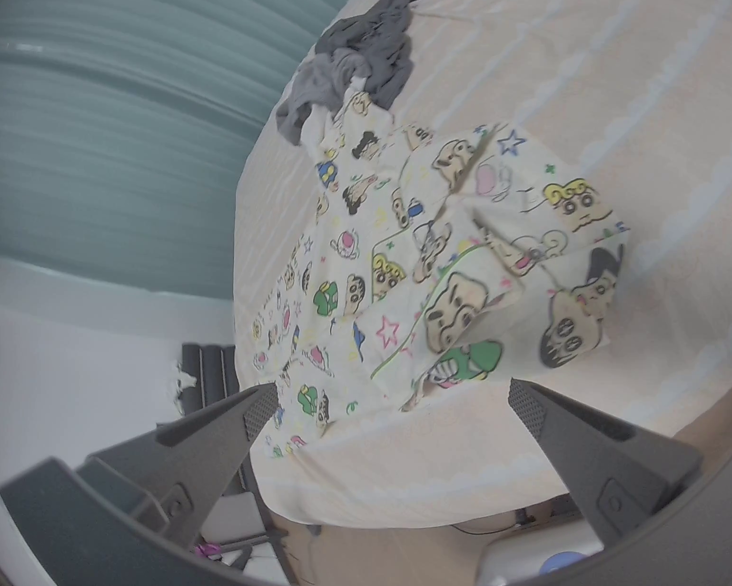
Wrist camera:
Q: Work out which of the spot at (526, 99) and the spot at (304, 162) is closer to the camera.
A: the spot at (526, 99)
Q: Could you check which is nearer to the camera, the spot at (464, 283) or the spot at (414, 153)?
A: the spot at (464, 283)
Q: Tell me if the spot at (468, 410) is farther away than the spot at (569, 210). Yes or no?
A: yes
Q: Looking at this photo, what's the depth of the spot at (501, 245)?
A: 0.141 m
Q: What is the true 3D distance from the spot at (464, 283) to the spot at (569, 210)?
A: 0.091 m
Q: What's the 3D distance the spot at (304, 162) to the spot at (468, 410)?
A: 0.550 m
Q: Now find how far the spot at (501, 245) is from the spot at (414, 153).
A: 0.142 m
